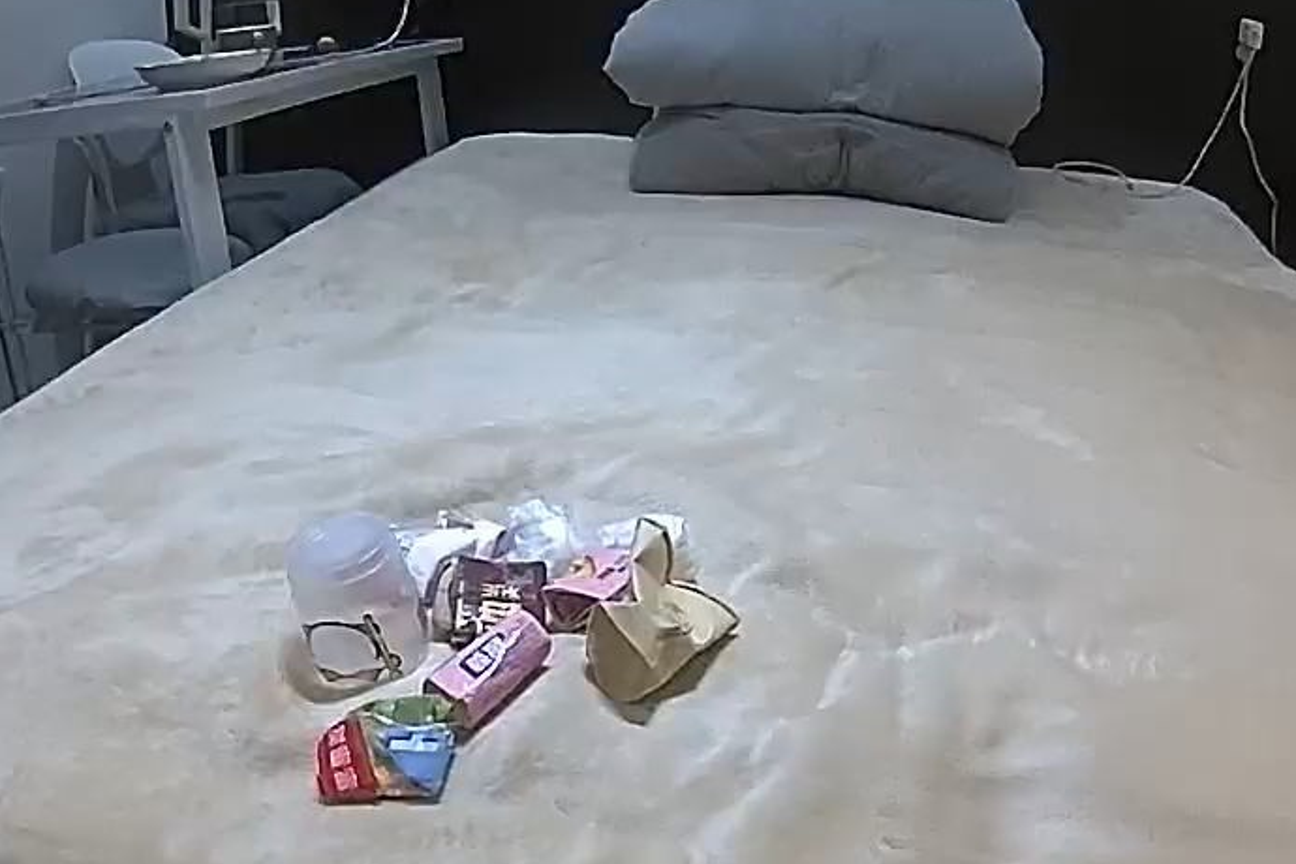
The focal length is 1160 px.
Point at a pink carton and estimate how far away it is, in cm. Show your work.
Pixel: (494, 663)
Endpoints: (450, 703), (544, 627)
Apparent size = √((544 - 450)² + (703 - 627)²) = 121 px
True size ≈ 6.3 cm
Distance = focal length · true size / apparent size = 1160 · 6.3 / 121 = 60.4 cm
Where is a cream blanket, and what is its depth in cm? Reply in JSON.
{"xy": [1101, 562], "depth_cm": 68.3}
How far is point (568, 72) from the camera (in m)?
2.13
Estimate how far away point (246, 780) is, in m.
0.55
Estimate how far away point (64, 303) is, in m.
1.71
